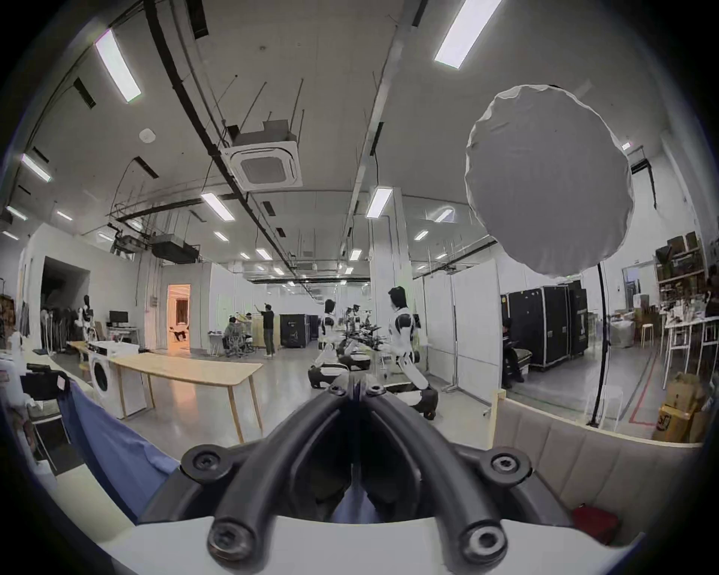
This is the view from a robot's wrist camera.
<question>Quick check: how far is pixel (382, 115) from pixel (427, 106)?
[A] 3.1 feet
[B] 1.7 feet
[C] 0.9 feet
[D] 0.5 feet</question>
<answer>A</answer>
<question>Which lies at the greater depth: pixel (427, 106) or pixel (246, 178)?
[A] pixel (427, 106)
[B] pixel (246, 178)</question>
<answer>A</answer>
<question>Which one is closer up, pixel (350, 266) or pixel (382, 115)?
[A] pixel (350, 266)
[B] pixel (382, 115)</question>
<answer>B</answer>
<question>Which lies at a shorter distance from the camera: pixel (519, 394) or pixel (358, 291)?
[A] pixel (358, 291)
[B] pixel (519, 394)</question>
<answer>B</answer>
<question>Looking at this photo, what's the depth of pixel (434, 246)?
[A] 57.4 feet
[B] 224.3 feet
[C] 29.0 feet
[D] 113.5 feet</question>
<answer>C</answer>
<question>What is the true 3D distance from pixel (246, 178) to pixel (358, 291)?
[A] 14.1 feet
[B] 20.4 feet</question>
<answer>B</answer>
